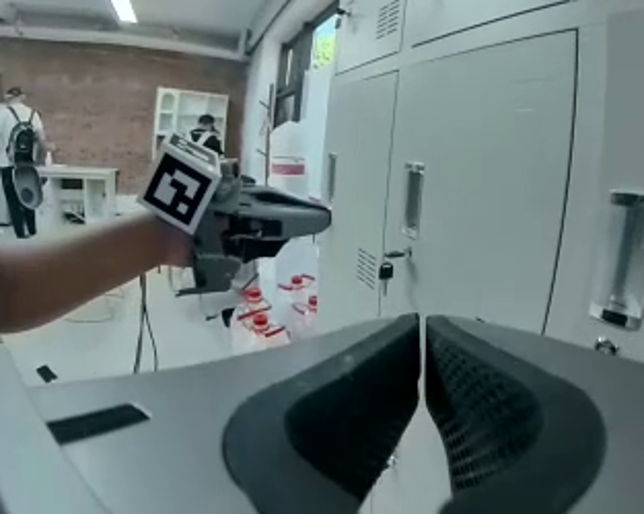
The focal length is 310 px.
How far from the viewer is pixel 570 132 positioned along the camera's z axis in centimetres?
19.9

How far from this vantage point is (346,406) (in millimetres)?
79

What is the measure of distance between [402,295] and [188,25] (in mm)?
5205

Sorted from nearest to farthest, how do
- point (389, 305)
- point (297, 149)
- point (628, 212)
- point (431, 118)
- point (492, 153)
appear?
point (628, 212)
point (492, 153)
point (431, 118)
point (389, 305)
point (297, 149)

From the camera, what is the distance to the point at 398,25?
1.335 ft

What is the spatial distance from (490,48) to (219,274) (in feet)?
1.301

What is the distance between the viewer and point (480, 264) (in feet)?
1.091

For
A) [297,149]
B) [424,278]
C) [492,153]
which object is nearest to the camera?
[492,153]

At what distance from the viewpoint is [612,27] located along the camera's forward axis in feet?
0.435

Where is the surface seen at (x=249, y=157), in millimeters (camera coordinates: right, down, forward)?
(-1054, -1343, 4343)

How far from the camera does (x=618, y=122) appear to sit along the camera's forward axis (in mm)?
155

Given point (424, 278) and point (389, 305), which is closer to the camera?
point (424, 278)

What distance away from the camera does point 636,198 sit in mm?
156

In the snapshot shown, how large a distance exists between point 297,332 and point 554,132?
1419 mm

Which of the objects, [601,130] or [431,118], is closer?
[601,130]

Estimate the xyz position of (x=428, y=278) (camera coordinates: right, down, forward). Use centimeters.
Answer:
(14.5, 3.5, 42.6)

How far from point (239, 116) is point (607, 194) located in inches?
197.71

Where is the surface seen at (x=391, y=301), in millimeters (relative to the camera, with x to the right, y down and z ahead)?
(113, 76, 525)

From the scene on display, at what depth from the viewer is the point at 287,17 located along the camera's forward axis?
9.275 ft

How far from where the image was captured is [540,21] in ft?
0.632

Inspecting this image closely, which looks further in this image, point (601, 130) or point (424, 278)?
point (424, 278)

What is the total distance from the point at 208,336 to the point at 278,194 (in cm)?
216.3

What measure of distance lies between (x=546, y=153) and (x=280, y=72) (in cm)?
433.1
